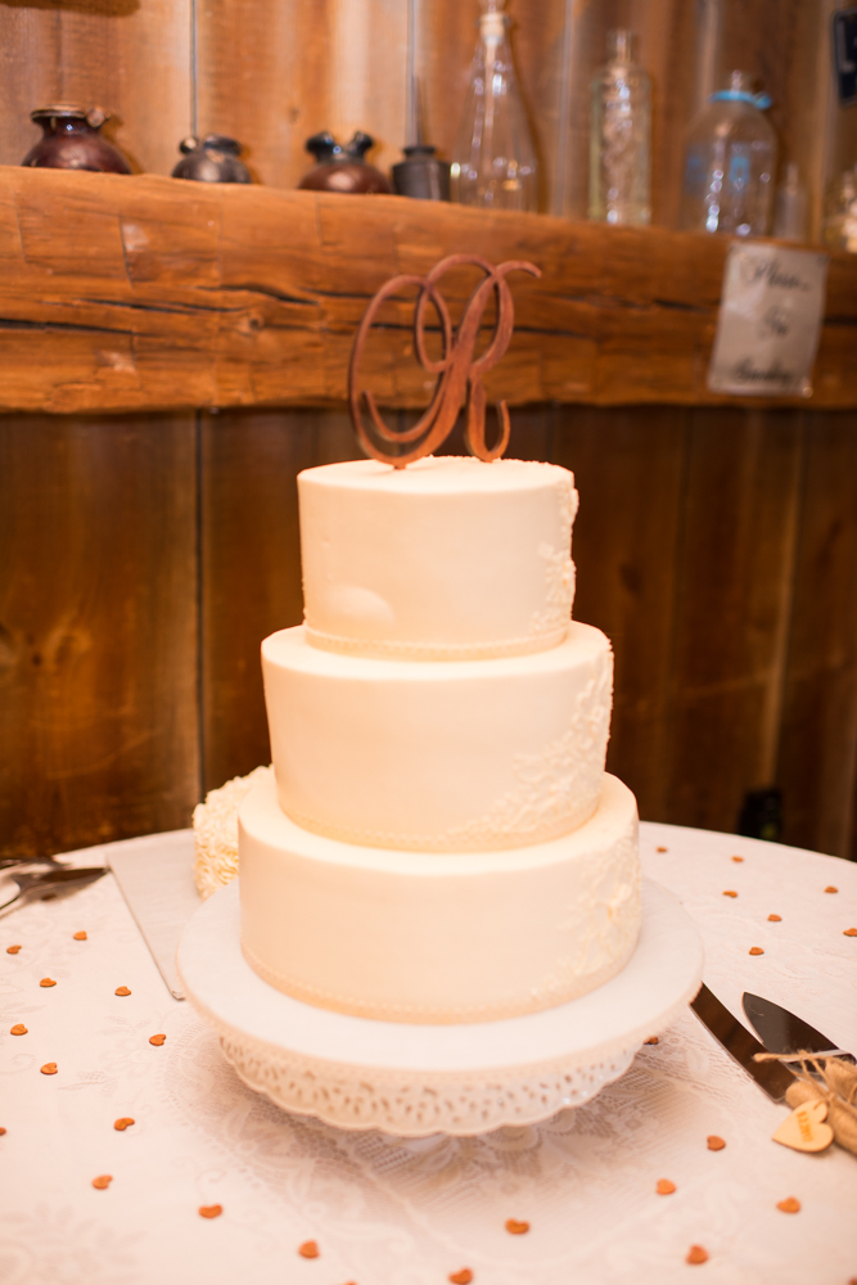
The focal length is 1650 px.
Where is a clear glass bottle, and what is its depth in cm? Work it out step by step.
Position in the image: (621, 136)
Endpoints: (621, 31), (621, 221)
Apparent size = 221 − 31 = 190 px
True size ≈ 18.8 cm
Distance from the camera = focal length × true size / apparent size = 1650 × 18.8 / 190 = 163.3 cm
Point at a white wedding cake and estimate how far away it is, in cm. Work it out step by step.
Position in the image: (440, 754)
Endpoints: (436, 458), (440, 1020)
Apparent size = √((440 − 436)² + (1020 − 458)²) = 562 px
True size ≈ 32.5 cm
Distance from the camera = focal length × true size / apparent size = 1650 × 32.5 / 562 = 95.4 cm
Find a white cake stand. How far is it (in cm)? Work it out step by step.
Position in the image: (436, 1054)
Endpoints: (220, 1038), (679, 1011)
Apparent size = √((679 − 220)² + (1038 − 1011)²) = 460 px
True size ≈ 25.6 cm
Distance from the camera = focal length × true size / apparent size = 1650 × 25.6 / 460 = 91.8 cm
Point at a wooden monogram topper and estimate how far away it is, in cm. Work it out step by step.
Position in the image: (446, 365)
Endpoints: (397, 468), (487, 262)
Apparent size = √((487 − 397)² + (468 − 262)²) = 225 px
True size ≈ 14.2 cm
Distance from the camera = focal length × true size / apparent size = 1650 × 14.2 / 225 = 104.1 cm
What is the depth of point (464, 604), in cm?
95.3
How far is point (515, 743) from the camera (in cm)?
94.9
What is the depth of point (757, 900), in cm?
125.7
